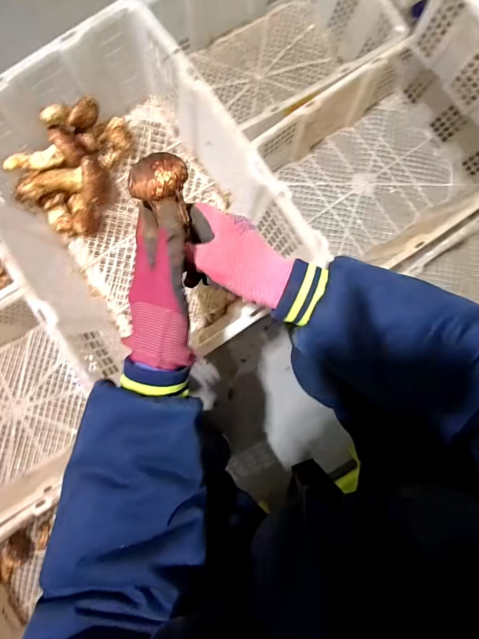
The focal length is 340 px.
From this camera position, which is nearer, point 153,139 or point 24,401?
point 153,139

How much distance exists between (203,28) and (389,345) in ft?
2.893

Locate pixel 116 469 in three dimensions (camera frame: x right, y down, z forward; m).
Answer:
(-0.097, 0.115, 0.273)

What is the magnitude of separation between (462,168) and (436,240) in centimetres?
30.0

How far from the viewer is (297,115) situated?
25.95 inches

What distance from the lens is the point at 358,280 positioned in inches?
11.47

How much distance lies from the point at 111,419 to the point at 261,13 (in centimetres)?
100.8

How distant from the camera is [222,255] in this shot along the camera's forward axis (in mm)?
313

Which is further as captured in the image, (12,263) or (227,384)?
(227,384)

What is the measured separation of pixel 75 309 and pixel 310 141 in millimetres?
637

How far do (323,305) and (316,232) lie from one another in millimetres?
394

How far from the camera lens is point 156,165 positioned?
0.291 metres

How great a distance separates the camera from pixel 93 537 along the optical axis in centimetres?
26.5

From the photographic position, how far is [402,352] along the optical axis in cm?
28.6

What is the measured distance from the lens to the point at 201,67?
0.804 meters

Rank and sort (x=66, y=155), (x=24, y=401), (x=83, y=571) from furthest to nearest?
(x=24, y=401) → (x=66, y=155) → (x=83, y=571)

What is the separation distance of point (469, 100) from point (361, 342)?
25.43 inches

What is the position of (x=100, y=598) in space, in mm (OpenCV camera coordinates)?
(-103, 203, 263)

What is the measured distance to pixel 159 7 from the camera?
0.664 meters

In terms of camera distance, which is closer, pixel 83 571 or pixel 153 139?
pixel 83 571

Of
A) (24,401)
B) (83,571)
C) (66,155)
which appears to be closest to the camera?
(83,571)

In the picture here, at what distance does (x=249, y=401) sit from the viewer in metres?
0.811

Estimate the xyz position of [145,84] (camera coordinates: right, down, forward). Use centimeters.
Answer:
(-16.3, -40.7, 55.1)
